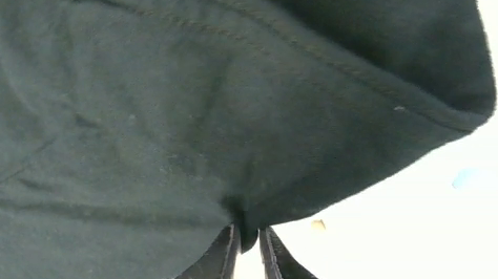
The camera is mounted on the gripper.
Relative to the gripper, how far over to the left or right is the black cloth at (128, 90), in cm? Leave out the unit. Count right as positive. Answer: -3.9
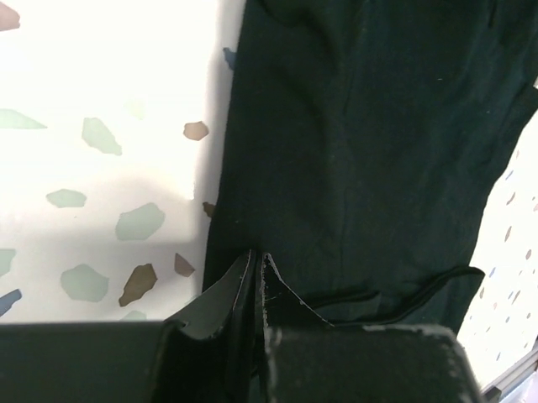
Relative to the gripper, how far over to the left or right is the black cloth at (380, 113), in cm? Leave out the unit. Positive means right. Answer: 6.8
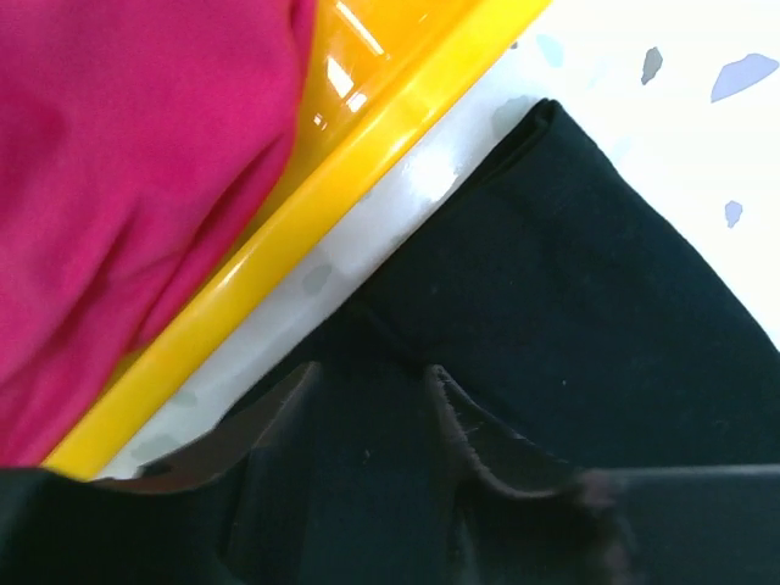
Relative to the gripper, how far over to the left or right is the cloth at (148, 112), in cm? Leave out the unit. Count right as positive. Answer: -4.7
